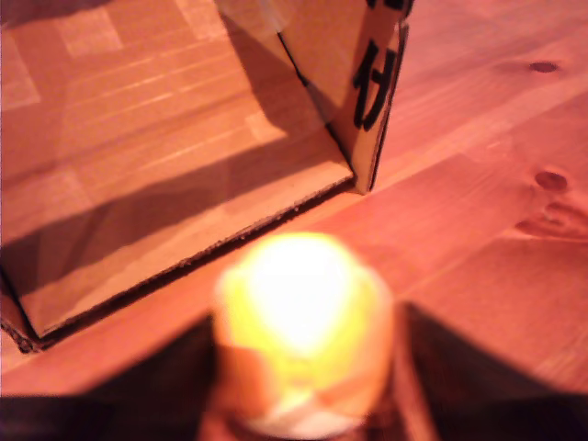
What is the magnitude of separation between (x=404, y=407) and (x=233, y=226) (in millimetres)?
87

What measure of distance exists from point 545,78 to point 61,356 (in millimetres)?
290

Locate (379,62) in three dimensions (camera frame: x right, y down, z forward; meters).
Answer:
(0.029, -0.056, 0.144)

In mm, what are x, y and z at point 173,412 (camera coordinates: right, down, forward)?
(-26, 39, 86)

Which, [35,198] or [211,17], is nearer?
[35,198]

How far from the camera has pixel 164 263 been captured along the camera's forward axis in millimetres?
150

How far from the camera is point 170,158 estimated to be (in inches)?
6.37

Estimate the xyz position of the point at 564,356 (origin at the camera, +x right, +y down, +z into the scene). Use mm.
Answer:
(94, 46, 146)

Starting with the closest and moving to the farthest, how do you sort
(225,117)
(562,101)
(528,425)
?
(528,425) → (225,117) → (562,101)

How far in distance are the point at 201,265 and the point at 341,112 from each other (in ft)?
0.281

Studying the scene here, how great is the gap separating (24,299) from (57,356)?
22mm

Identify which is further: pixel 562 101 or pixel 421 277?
pixel 562 101

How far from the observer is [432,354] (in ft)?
0.321

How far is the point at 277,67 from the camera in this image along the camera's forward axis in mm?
185

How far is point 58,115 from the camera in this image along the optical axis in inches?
6.05

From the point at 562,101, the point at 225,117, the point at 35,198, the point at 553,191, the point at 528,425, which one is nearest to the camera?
the point at 528,425

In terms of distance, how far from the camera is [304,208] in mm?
184

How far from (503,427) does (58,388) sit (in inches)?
5.11

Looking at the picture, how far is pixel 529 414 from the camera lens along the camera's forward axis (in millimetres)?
63

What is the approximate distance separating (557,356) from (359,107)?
0.115m

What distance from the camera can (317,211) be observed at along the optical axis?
0.183m

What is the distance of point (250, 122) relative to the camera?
6.90 inches

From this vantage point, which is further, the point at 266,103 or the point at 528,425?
the point at 266,103
